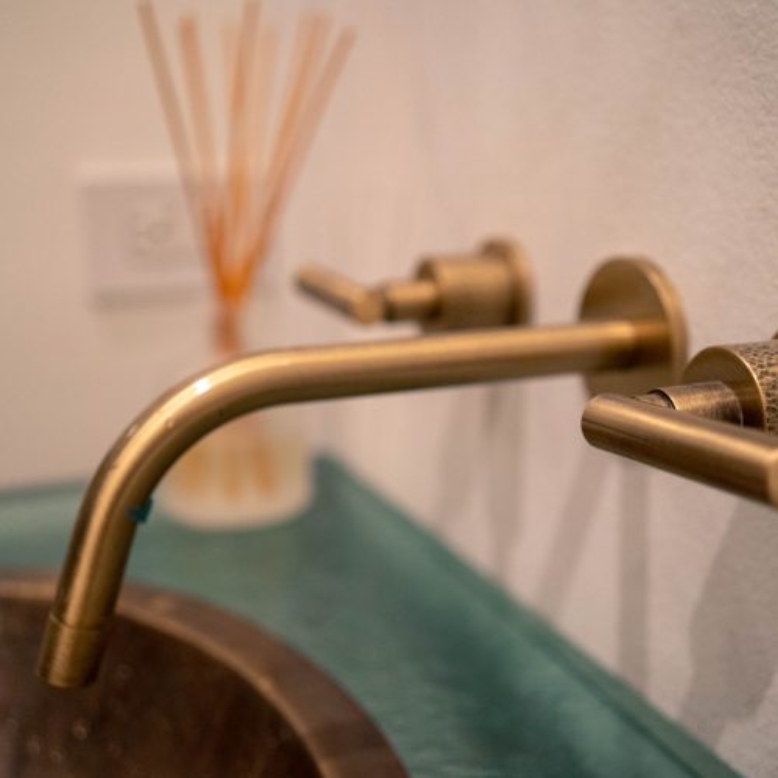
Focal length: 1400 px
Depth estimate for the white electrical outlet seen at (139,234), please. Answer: ~79.3 cm
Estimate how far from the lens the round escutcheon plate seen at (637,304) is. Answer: ~52.5 cm
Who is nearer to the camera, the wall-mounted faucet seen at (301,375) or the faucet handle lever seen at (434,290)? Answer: the wall-mounted faucet
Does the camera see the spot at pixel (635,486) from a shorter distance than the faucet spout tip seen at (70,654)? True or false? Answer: false
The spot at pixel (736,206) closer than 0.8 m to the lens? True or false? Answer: true
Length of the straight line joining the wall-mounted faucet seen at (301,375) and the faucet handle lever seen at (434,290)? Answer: ~13.6 cm
